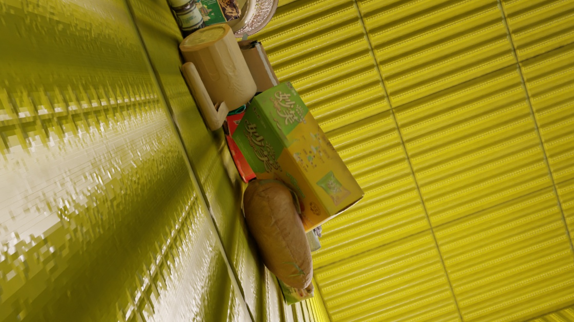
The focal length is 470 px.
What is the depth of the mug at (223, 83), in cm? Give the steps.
Edge pixels: (198, 30), (235, 110)
Physical span: about 12.6 cm
Span in pixels = sqrt((235 - 198)^2 + (110 - 30)^2) = 88 px
Distance from the camera = focal length * physical span / span in pixels = 470 * 12.6 / 88 = 67.3 cm
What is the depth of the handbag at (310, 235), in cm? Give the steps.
Edge pixels: (267, 179), (320, 249)
Physical span: about 19.0 cm
Span in pixels = sqrt((320 - 267)^2 + (249 - 179)^2) = 88 px
Distance from the camera = focal length * physical span / span in pixels = 470 * 19.0 / 88 = 101.5 cm
